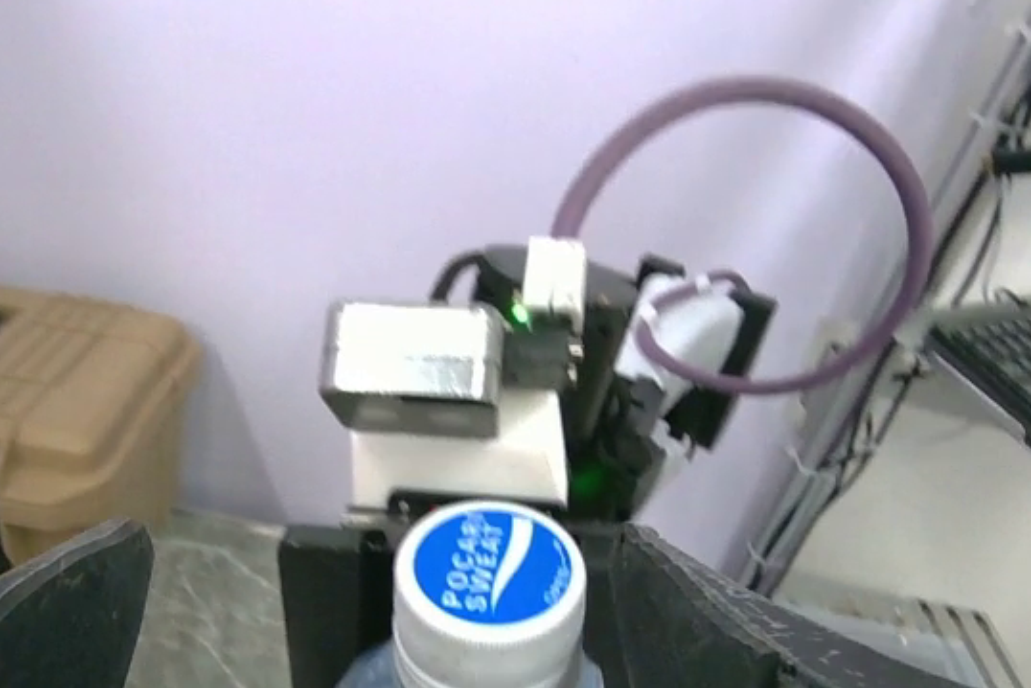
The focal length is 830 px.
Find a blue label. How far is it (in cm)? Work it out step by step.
Position in the image: (489, 558)
Edge pixels: (417, 551), (567, 581)
Span in the image = √((567 − 417)² + (581 − 551)²) = 153 px
Physical span ≈ 2.7 cm
Distance from the camera = focal length × physical span / span in the image = 830 × 2.7 / 153 = 14.6 cm
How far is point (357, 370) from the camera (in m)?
0.19
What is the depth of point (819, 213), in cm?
67.5
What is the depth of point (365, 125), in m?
0.66
